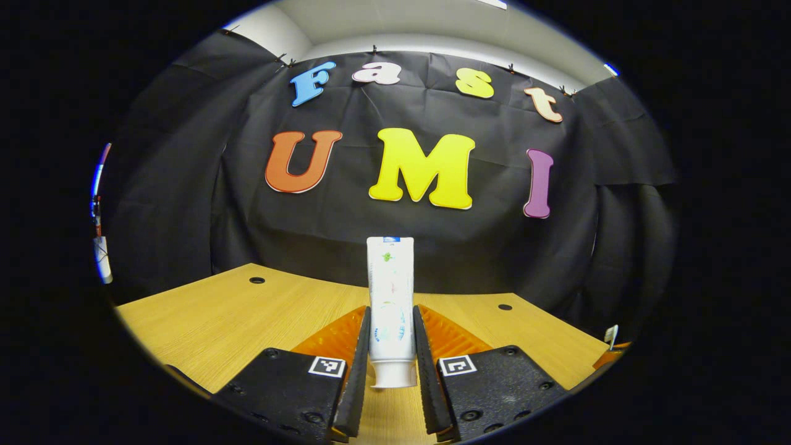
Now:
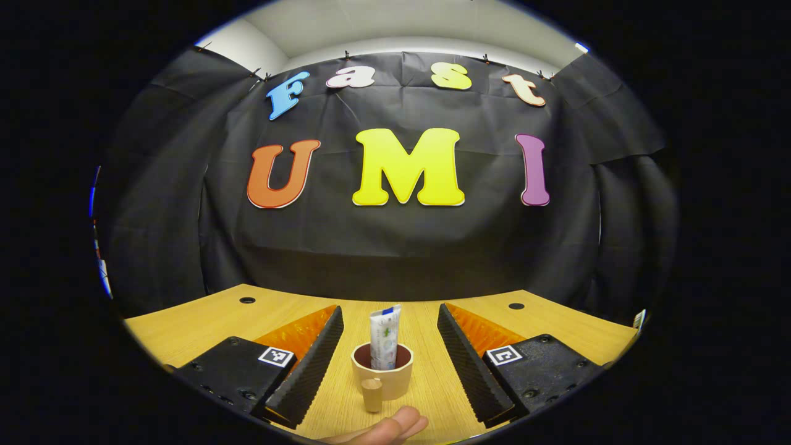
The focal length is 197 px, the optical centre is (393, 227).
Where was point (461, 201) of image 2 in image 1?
[468, 206]
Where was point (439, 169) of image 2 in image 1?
[452, 174]
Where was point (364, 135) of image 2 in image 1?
[386, 132]
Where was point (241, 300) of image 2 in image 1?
[250, 280]
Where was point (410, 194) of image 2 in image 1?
[423, 194]
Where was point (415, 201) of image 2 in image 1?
[427, 201]
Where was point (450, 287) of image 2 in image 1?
[448, 283]
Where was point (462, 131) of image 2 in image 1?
[478, 139]
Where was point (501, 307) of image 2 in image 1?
[491, 306]
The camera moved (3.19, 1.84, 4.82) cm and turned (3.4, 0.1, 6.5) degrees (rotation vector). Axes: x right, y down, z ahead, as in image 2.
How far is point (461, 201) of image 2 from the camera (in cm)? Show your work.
In image 1: (468, 206)
Lens distortion: small
Corrected for the turn = (468, 206) rotated by (-3.4, -0.1, -6.5) degrees = (465, 209)
Disparity in y = 209 - 201 = 8 px, too small to triangulate
Depth by eye: about 56.1 cm
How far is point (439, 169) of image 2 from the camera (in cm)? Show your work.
In image 1: (452, 174)
Lens distortion: too large to triangulate
Depth by eye: about 57.0 cm
